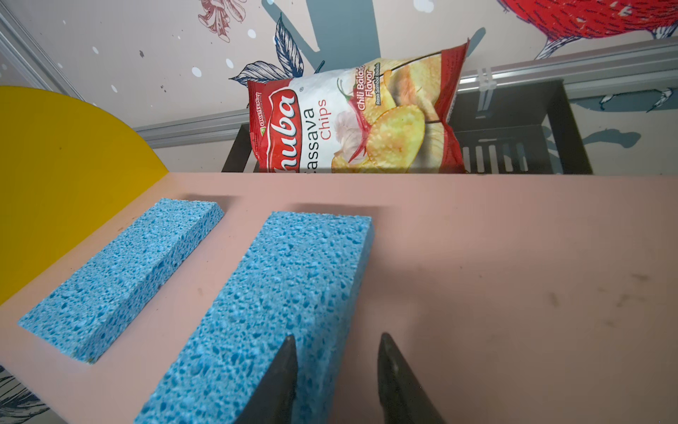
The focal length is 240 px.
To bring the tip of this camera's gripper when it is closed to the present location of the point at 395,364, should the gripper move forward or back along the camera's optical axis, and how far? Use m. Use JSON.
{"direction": "back", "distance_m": 0.019}

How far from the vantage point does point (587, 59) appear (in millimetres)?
243

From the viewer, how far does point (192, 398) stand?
9.8 cm

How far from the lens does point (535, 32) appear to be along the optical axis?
10.42 inches

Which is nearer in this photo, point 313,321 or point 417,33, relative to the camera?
point 313,321

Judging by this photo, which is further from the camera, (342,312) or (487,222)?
(487,222)

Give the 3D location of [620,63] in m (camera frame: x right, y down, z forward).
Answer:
(0.275, -0.132, 0.231)

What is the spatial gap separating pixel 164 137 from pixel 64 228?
0.964 feet

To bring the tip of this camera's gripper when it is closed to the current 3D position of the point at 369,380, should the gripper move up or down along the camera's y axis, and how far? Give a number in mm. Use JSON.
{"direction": "down", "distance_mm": 19}

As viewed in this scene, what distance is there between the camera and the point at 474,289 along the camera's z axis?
12.0 cm

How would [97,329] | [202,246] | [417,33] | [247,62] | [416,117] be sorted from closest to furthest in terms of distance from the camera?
[97,329] → [202,246] → [416,117] → [417,33] → [247,62]

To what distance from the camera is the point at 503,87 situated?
254 mm

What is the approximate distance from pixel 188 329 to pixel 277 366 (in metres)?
0.098

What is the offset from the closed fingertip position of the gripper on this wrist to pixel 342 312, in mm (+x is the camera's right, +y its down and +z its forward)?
(3, -6, 15)

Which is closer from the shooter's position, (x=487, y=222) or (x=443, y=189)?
(x=487, y=222)

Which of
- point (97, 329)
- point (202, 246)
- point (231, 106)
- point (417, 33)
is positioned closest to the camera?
point (97, 329)

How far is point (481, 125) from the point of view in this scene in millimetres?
289

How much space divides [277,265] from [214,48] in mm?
388

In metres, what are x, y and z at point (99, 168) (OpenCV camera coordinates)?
(-0.251, -0.039, 0.249)

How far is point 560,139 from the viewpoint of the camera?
234 mm

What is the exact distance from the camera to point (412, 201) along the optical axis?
0.173m

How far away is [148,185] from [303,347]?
302 mm

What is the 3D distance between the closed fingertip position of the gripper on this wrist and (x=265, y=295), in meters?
0.049

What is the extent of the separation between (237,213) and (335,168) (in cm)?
12.0

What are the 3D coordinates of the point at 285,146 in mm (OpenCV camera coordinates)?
(-68, -76, 309)

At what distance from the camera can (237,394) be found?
0.314 feet

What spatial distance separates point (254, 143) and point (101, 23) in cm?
33.7
